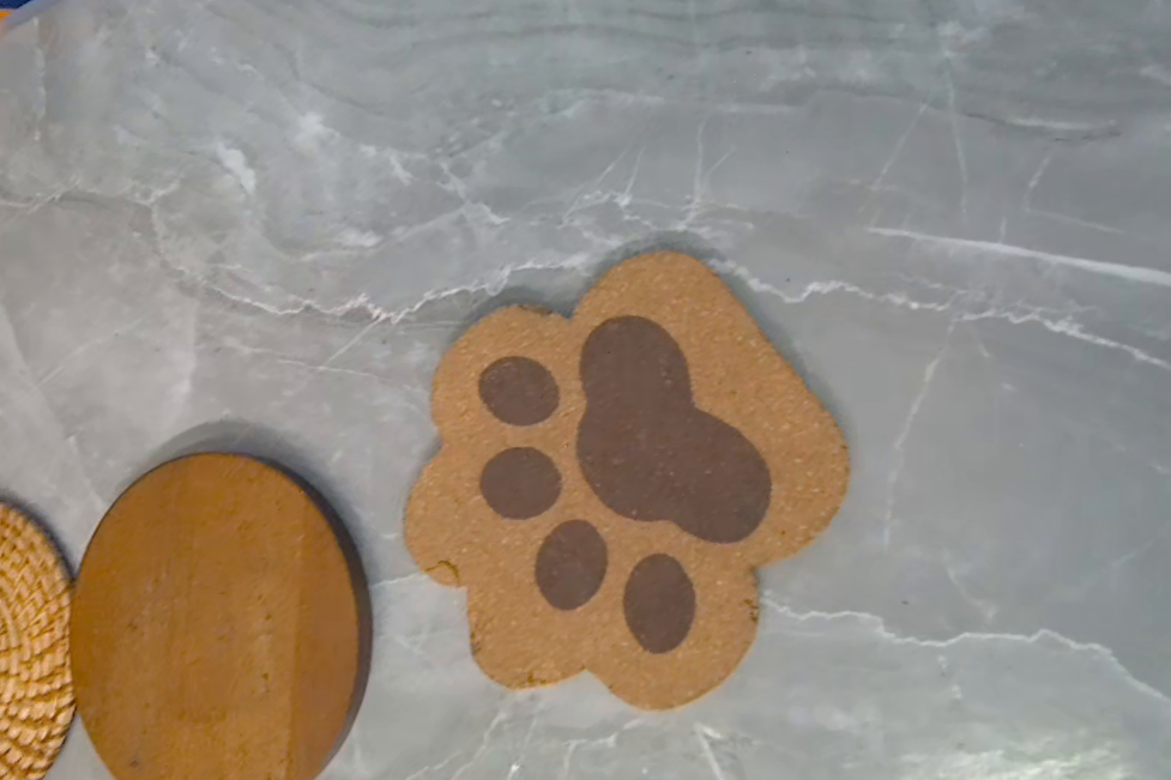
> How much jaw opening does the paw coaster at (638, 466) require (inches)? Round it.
4 in.
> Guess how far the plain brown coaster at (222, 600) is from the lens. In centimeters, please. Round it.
26 cm.
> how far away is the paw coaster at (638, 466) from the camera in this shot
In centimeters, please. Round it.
23 cm.
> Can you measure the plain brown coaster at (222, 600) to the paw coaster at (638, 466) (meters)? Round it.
0.14 m.
